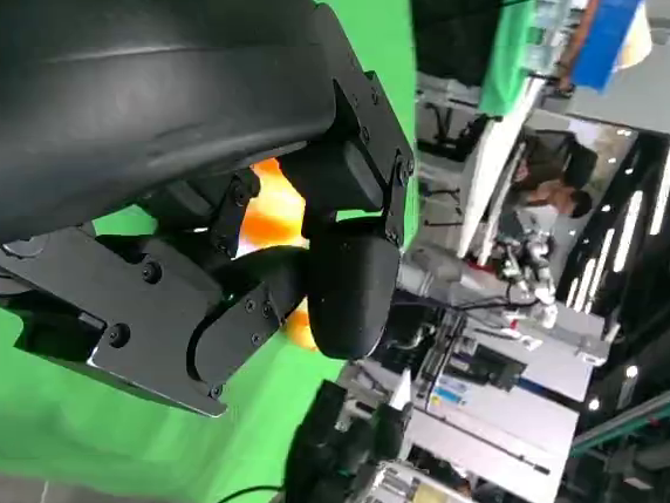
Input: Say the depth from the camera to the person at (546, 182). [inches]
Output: About 117.1 inches.
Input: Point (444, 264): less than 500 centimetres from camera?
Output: Yes.
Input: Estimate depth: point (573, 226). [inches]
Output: About 202.8 inches.
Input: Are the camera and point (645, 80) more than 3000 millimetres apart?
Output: No.
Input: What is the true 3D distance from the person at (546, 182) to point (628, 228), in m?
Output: About 2.652 metres.
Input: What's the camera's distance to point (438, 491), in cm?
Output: About 158.9 centimetres.
